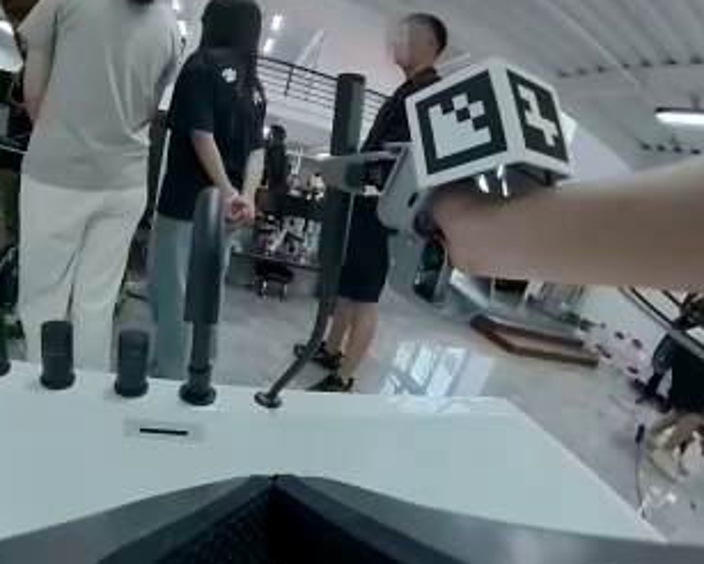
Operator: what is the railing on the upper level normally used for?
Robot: keeping people from falling off
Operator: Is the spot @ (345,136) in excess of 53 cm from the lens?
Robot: No
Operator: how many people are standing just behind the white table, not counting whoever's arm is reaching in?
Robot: three people
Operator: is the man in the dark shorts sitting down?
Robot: no, he's standing up.
